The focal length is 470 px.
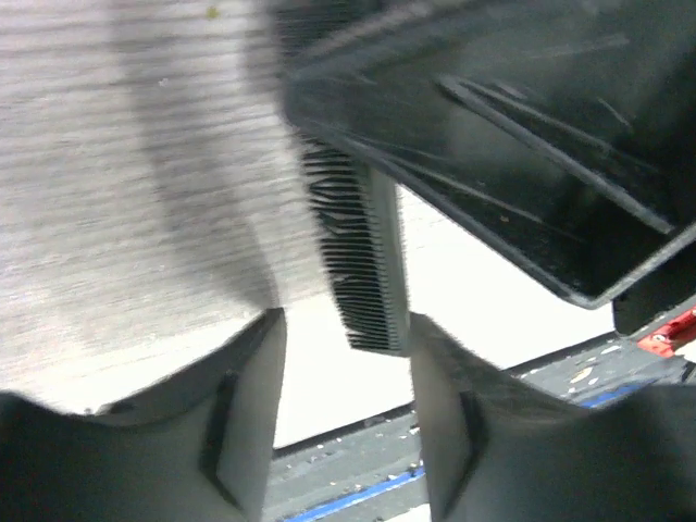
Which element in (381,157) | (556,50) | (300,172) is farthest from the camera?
(300,172)

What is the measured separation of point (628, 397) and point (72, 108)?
11.0cm

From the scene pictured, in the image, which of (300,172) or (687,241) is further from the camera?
(300,172)

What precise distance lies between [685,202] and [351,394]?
0.15 metres

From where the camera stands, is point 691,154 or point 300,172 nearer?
point 691,154

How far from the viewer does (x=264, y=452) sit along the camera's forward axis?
116 millimetres

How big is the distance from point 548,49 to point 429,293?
0.11 metres

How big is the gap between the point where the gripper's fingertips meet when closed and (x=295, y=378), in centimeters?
4.4

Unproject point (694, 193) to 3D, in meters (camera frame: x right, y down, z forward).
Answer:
(0.057, -0.011, 0.076)

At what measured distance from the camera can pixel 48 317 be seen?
0.409ft

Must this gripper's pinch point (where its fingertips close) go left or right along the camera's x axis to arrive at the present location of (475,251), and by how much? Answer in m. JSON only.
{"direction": "right", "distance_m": 0.049}

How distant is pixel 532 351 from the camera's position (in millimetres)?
238

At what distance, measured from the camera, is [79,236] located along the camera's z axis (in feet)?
0.38

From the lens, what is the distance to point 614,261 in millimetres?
91

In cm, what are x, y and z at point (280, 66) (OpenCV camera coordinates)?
(-1.6, -4.5, 10.9)

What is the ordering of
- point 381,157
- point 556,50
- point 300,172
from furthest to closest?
point 300,172
point 381,157
point 556,50

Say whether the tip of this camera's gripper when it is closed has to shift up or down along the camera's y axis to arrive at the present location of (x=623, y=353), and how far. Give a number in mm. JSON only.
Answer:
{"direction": "down", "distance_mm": 37}

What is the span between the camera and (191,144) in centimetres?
11.2

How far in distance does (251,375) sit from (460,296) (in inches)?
4.34

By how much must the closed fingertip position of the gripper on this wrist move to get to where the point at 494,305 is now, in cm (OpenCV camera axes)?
(6.4, 0.0, 5.0)

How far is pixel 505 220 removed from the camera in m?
0.10

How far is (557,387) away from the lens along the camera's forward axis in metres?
0.27

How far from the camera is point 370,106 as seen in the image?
90mm

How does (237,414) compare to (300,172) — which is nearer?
(237,414)

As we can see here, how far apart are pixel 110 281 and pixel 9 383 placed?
4.4 centimetres

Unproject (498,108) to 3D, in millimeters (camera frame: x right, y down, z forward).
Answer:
(26, -27, 82)

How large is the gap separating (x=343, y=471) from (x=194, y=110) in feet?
0.63
